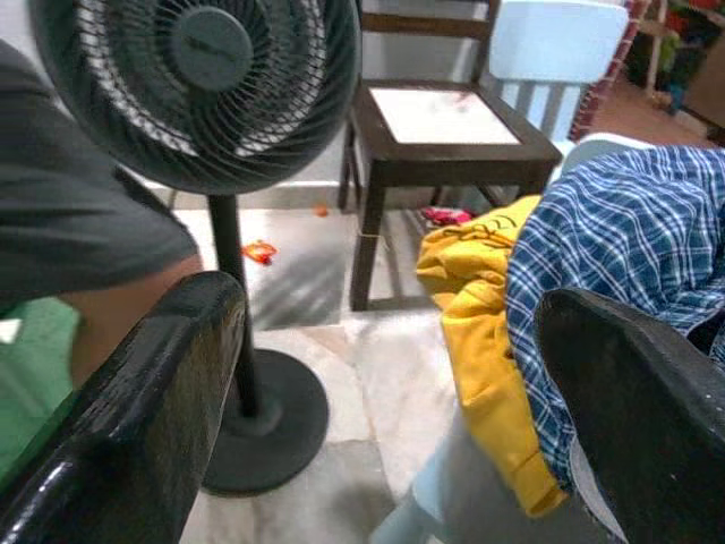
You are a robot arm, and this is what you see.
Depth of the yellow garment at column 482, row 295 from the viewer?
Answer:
Approx. 34.2 cm
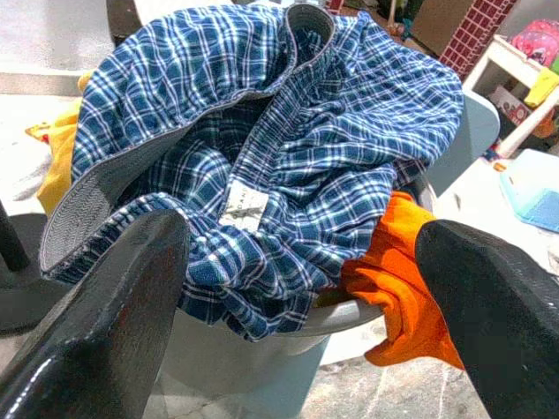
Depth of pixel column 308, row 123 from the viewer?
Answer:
Approx. 29.9 cm
